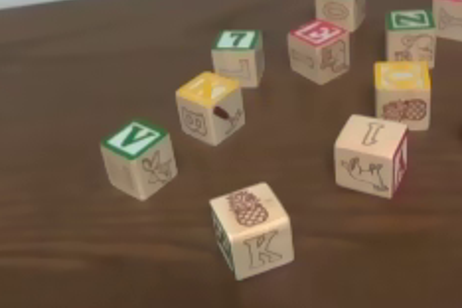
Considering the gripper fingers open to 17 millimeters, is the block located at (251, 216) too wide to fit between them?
yep

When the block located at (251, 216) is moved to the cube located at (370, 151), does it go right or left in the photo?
right

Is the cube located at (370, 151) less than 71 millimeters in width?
yep

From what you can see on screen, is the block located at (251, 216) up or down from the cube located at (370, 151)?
down

